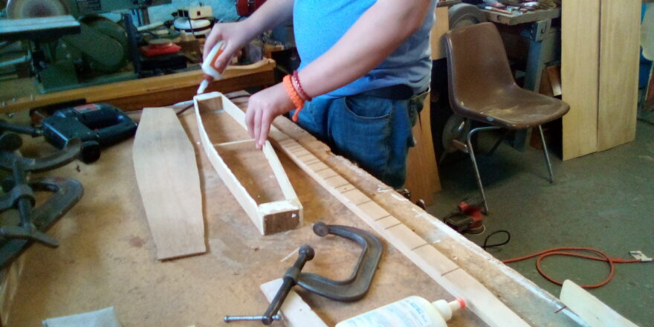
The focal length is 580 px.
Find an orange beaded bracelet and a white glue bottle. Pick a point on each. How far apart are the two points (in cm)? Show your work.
Orange beaded bracelet: at (293, 96), depth ≈ 133.4 cm
White glue bottle: at (211, 67), depth ≈ 165.9 cm
Difference in the image plane ≈ 27.9 cm
Depth difference = 165.9 - 133.4 = 32.5 cm
Straight-line distance = √(difference in the image plane² + depth difference²) = √(27.9² + 32.5²) = 42.8 cm
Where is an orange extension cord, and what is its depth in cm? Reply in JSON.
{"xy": [577, 255], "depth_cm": 268.9}
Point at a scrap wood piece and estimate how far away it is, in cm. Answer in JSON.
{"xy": [169, 183], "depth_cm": 140.4}
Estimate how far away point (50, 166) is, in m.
1.45
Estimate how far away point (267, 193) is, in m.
1.40
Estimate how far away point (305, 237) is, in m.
1.23
